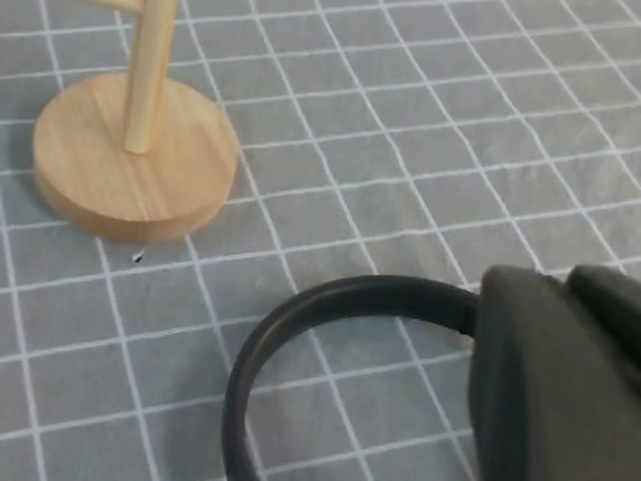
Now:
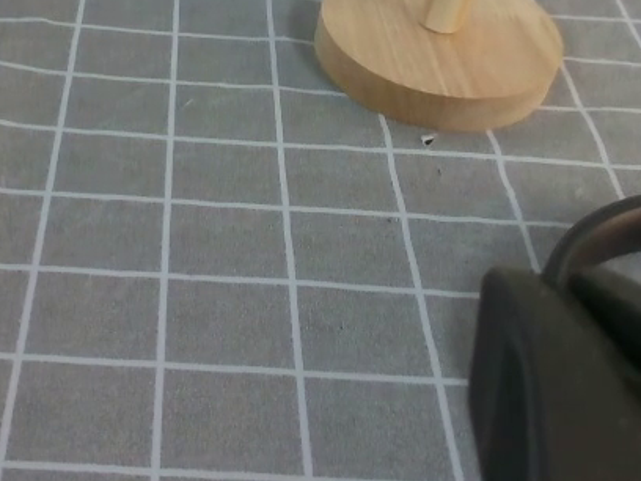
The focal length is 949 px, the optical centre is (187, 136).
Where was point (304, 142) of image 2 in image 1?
[34, 281]
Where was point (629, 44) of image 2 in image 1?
[293, 121]
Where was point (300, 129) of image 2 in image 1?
[30, 268]
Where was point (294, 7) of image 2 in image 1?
[12, 133]
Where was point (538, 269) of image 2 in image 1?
[229, 371]
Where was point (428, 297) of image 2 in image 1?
[147, 416]
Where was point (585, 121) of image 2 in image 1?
[261, 210]
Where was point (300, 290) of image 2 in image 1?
[43, 436]
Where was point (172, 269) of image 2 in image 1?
out of view
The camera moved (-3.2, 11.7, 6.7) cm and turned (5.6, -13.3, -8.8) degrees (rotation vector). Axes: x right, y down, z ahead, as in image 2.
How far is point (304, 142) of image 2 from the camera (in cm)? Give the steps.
In image 1: (34, 281)
Lens distortion: small
Corrected for the turn = (34, 281) rotated by (-5.6, 13.3, 8.8) degrees = (227, 367)
Disparity in y = 367 - 142 = 225 px
Pixels from centre = 367 - 136 = 231 px
Depth = (focal length · move down - pixels from centre · move ahead) / disparity = (949 · 11.7 - 231 · 6.7) / 225 = (11103.3 - 1547.7) / 225 = 9555.6 / 225 = 42.5 cm
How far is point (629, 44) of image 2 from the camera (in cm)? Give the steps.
In image 1: (293, 121)
Lens distortion: small
Corrected for the turn = (293, 121) rotated by (-5.6, 13.3, 8.8) degrees = (520, 251)
Disparity in y = 251 - 44 = 207 px
Pixels from centre = 251 - 136 = 115 px
Depth = (focal length · move down - pixels from centre · move ahead) / disparity = (949 · 11.7 - 115 · 6.7) / 207 = (11103.3 - 770.5) / 207 = 10332.8 / 207 = 49.9 cm
